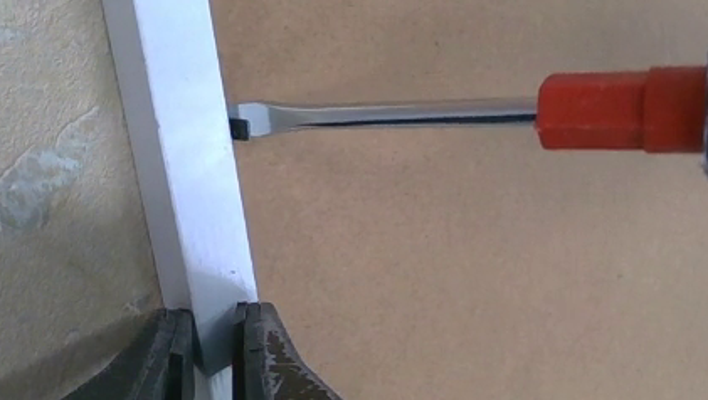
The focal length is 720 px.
which one is more distant the surface at (421,303) or the surface at (54,286)

surface at (421,303)

please estimate depth for the surface at (402,365)
(in cm) Number only.

19.3

Guess how far the surface at (380,347) is from the lens. (in cm) Number only.

18.7

Is the surface at (626,217) at less than 20 cm from the camera?

Nope.

Give me the direct distance from the surface at (380,347) to the surface at (626,217). (in cm) Number only.

11.1

Give me the range from the camera to the surface at (207,94). (in cm) Number only.

14.1

Can you tell how far the surface at (0,34) is from the camera in cm? Number only.

12.1

